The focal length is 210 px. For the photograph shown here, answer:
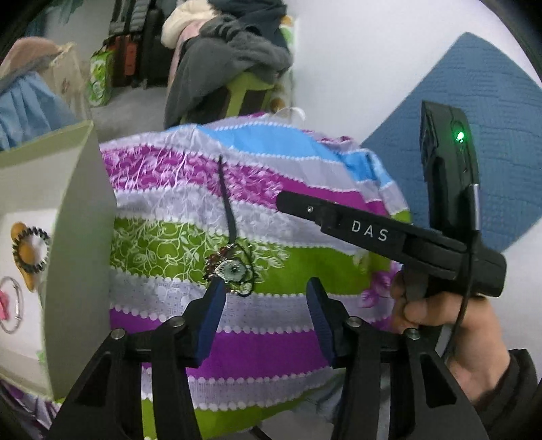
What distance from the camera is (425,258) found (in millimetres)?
73

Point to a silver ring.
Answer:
[12, 305]

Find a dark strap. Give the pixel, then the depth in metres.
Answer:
(225,199), 0.247 metres

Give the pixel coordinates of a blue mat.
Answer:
(491, 102)

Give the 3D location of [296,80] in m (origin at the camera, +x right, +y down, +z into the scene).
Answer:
(0.122, -0.606, 0.698)

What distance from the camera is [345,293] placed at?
0.243 metres

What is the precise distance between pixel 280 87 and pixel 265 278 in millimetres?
762

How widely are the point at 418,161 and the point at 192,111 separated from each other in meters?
0.753

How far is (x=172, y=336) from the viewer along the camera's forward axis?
0.066m

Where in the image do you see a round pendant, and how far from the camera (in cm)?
[231,269], 19.7 cm

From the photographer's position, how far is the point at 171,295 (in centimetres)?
16.2

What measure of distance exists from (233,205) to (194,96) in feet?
1.758

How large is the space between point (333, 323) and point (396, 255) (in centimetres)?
4.3

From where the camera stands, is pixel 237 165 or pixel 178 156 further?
pixel 237 165

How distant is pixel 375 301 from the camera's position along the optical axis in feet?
0.818

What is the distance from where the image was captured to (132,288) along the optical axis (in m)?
0.156

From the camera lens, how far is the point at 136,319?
0.142 m

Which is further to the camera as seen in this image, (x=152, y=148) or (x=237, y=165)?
(x=237, y=165)

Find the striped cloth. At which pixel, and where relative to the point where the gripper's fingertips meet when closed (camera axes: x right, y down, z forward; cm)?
(271, 338), offset (0.5, 7.2, 4.9)

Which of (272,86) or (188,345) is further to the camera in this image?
(272,86)

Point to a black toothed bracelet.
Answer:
[30,250]

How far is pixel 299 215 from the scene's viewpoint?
0.526 ft

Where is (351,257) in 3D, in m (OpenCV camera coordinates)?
(0.122, 0.044, 0.283)
